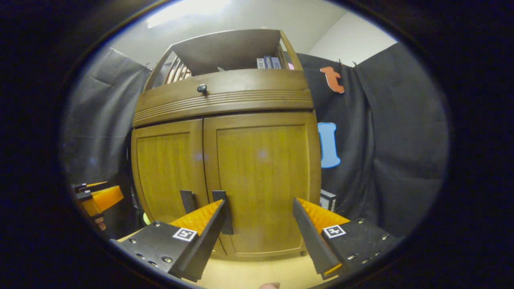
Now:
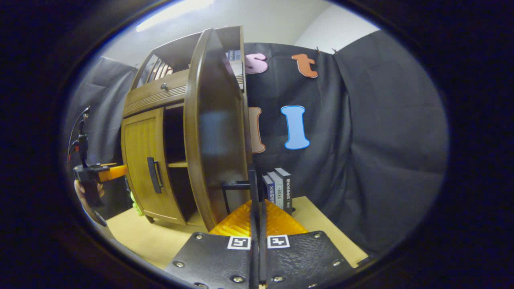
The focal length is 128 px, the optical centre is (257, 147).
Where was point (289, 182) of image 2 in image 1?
[334, 202]
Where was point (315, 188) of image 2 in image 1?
[344, 203]
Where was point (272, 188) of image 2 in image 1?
hidden
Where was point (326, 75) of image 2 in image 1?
[351, 90]
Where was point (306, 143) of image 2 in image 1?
[338, 161]
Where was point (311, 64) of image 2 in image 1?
[337, 78]
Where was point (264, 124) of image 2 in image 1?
hidden
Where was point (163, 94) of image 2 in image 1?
[200, 99]
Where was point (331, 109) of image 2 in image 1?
[358, 125]
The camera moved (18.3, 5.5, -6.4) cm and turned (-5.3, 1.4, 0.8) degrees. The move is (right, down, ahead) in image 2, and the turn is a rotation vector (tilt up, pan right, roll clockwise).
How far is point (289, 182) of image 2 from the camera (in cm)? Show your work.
Same point in image 1: (334, 202)
Lens distortion: too large to triangulate
Depth ≈ 52.9 cm
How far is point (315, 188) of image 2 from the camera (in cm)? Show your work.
Same point in image 1: (344, 203)
Lens distortion: too large to triangulate
Depth ≈ 80.9 cm
